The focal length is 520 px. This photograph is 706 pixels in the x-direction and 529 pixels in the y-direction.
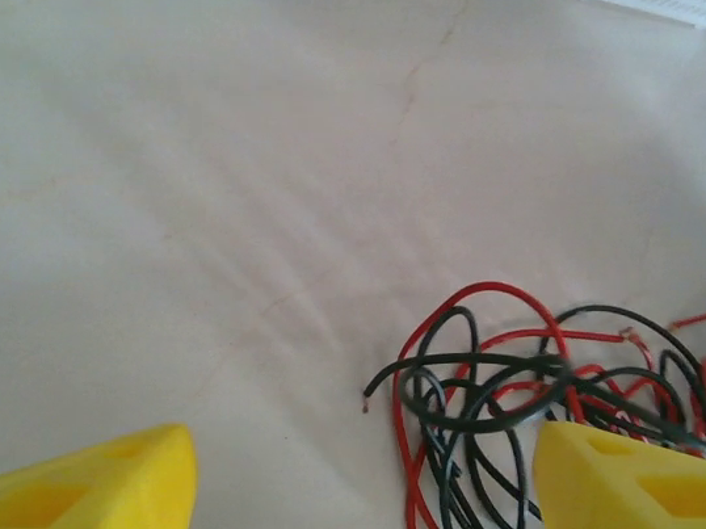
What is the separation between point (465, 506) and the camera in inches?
7.46

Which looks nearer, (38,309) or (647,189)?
(38,309)

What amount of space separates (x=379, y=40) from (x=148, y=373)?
0.199m

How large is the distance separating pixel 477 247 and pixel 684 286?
0.472ft

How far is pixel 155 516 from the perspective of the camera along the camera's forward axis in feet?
0.260

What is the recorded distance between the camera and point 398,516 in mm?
183

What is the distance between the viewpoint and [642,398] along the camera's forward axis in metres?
0.247

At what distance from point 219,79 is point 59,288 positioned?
10.9 centimetres

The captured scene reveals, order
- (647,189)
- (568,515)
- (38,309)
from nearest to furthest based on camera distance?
(568,515), (38,309), (647,189)

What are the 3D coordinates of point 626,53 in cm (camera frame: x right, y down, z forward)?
(19.7, -15.2, 36.4)

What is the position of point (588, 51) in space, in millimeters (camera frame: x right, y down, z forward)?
(160, -144, 344)

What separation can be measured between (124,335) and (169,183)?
6.0 centimetres

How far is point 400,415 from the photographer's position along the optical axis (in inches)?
7.68

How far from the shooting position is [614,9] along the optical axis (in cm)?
37.6

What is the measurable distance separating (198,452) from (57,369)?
0.165 ft

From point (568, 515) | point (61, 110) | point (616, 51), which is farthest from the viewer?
point (616, 51)

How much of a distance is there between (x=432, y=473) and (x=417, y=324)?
5.7 cm

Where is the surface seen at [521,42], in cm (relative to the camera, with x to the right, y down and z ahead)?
(10.5, -13.8, 31.7)

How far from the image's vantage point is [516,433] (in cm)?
21.1

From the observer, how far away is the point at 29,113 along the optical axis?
183 mm

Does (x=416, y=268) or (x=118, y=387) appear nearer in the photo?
(x=118, y=387)

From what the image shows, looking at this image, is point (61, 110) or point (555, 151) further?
point (555, 151)

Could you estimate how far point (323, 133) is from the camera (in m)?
0.231
